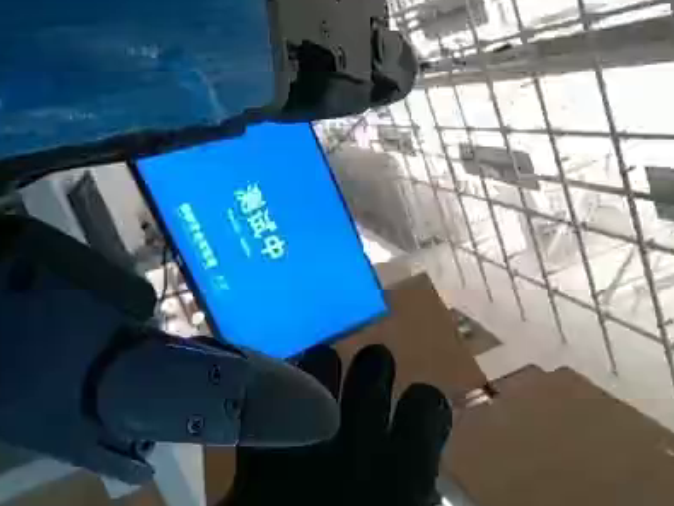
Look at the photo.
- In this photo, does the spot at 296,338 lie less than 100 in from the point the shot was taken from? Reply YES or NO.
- YES
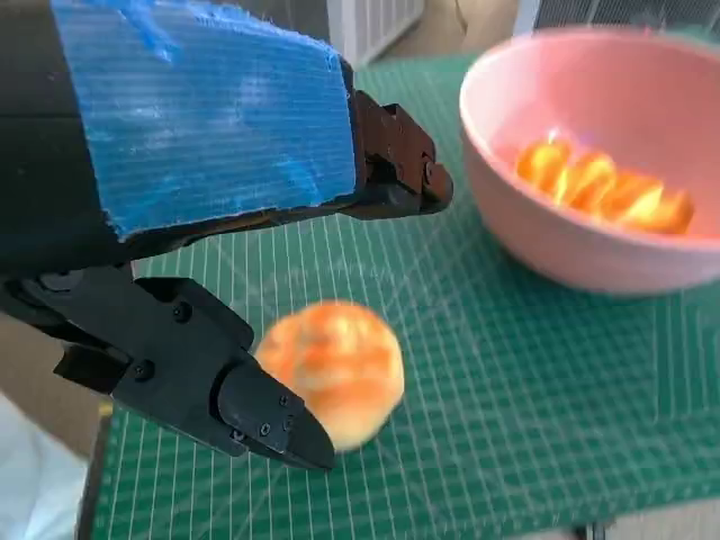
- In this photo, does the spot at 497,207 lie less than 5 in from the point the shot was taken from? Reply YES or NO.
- NO
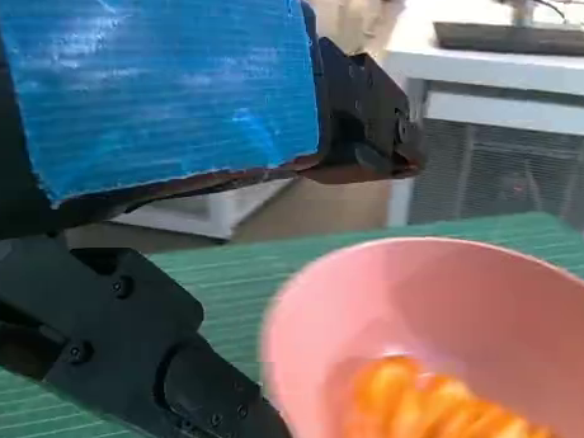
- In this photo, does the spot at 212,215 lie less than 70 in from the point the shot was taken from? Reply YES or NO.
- YES
